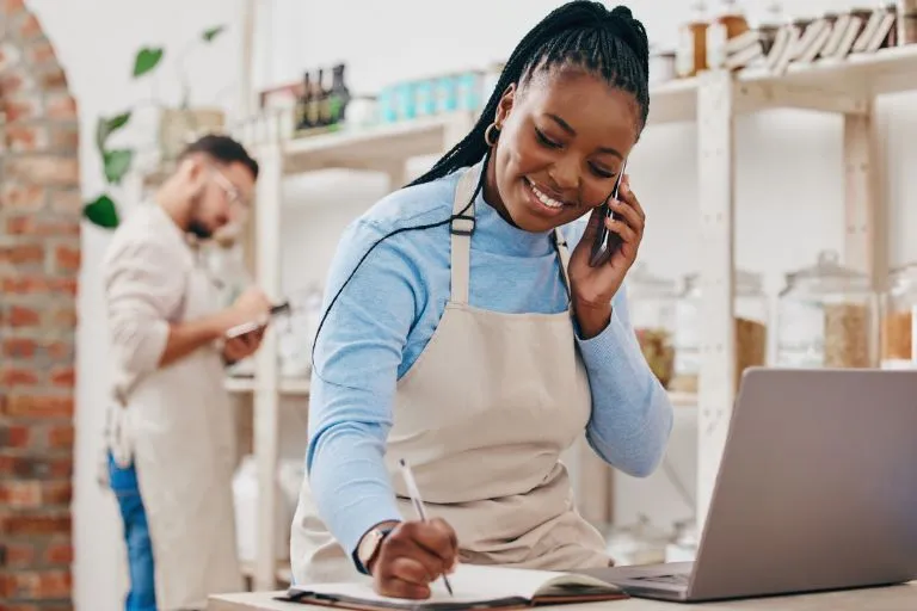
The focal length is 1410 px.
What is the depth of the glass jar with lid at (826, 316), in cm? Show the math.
Edges: (826, 251), (826, 367)
Real span ≈ 22.5 cm
Apparent span = 367 - 251 = 116 px
Depth = focal length · real span / apparent span = 1410 · 22.5 / 116 = 273.5 cm
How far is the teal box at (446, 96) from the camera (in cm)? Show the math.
Edges: (446, 75), (446, 112)
Real span ≈ 8.8 cm
Apparent span = 112 - 75 = 37 px
Depth = focal length · real span / apparent span = 1410 · 8.8 / 37 = 335.4 cm
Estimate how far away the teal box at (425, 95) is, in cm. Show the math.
Edges: (426, 79), (426, 115)
Real span ≈ 8.9 cm
Apparent span = 115 - 79 = 36 px
Depth = focal length · real span / apparent span = 1410 · 8.9 / 36 = 348.6 cm
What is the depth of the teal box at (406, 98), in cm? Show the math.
Edges: (406, 81), (406, 120)
Real span ≈ 9.5 cm
Apparent span = 120 - 81 = 39 px
Depth = focal length · real span / apparent span = 1410 · 9.5 / 39 = 343.5 cm
